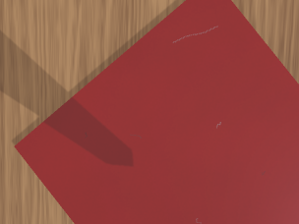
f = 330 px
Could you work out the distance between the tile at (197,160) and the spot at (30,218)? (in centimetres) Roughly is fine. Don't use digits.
Seven centimetres

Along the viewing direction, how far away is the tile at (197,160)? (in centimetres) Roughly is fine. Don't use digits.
Thirteen centimetres

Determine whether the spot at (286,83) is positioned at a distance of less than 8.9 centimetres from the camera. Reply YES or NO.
NO

